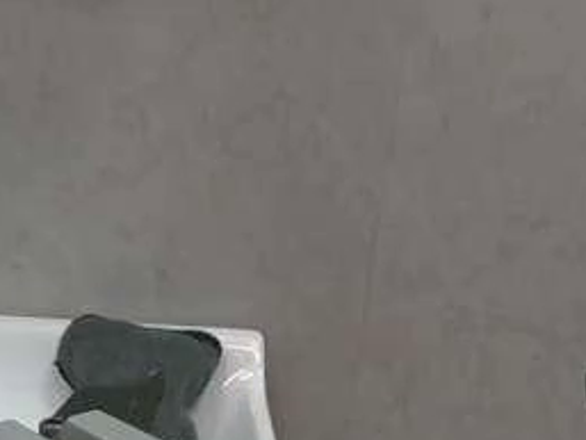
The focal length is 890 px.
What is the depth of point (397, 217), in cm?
68.6
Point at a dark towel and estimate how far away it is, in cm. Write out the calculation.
Location: (128, 354)
Edges: (58, 359), (200, 393)
Size in pixels = √((200 − 58)² + (393 − 359)²) = 146 px
Physical size ≈ 10.0 cm
Distance = focal length × physical size / size in pixels = 890 × 10.0 / 146 = 61.0 cm
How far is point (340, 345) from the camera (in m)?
0.702
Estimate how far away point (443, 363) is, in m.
0.722
